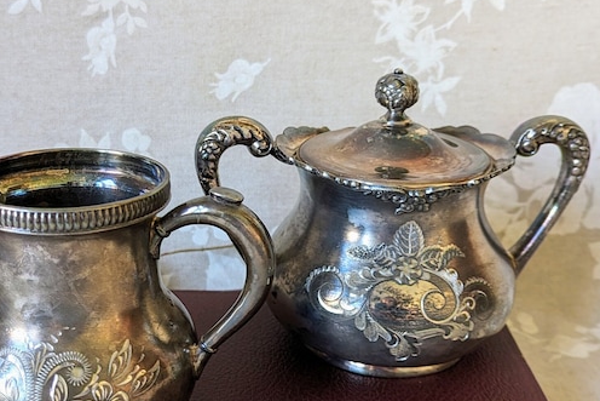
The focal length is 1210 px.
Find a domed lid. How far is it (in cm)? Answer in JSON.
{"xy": [397, 149], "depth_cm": 51.5}
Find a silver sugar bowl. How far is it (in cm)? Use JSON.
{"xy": [396, 230], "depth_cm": 51.6}
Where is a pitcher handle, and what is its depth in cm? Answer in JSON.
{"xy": [247, 247], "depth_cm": 47.3}
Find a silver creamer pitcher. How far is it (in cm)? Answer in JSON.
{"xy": [80, 304], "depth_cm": 45.8}
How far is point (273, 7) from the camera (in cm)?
61.9
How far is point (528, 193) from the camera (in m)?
0.683
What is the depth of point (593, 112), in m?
0.660
